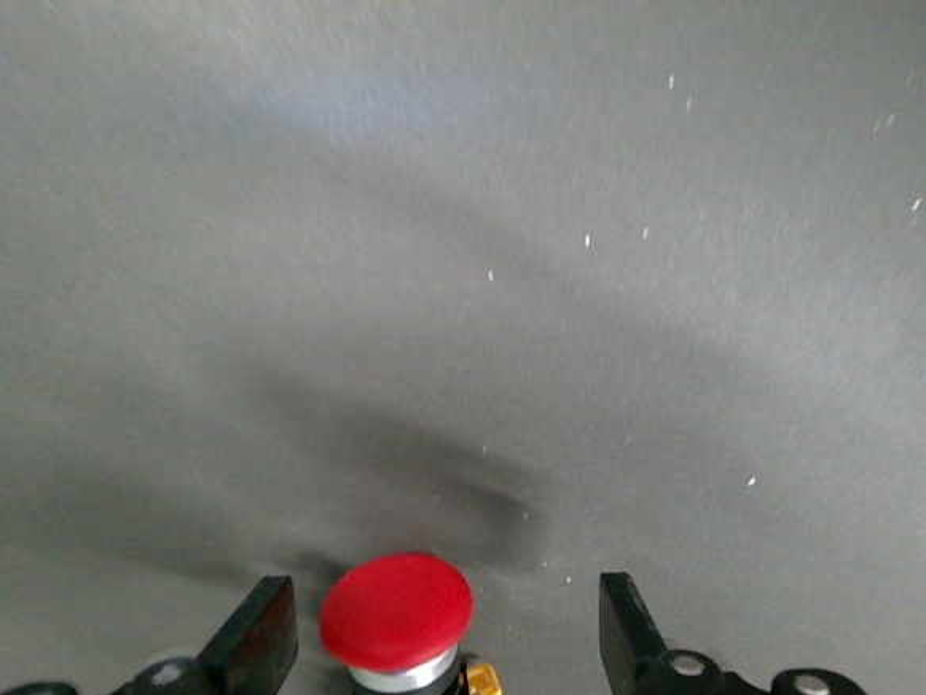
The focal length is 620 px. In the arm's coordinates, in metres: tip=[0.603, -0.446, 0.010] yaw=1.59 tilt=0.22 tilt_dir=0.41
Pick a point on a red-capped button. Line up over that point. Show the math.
Red-capped button: pixel (396, 612)
Where the gripper would land: (449, 622)
Error right in the picture ≈ -0.013 m
Error up in the picture ≈ 0.012 m
Picture right, in the arm's axes = (cos(yaw), sin(yaw)) = (cos(1.59), sin(1.59)) = (-0.019, 1.000)
Picture up, in the arm's axes = (-sin(yaw), cos(yaw)) = (-1.000, -0.019)
Move = error right · picture right + error up · picture up = -0.013 · (-0.019, 1.000) + 0.012 · (-1.000, -0.019) = (-0.012, -0.013) m
New position = tip + move = (0.603, -0.446) + (-0.012, -0.013) = (0.591, -0.459) m
Length of the move = √((-0.012)² + (-0.013)²) = 0.018 m
Lined up before the move (within 0.02 m)? 0.018 < 0.02, so yes
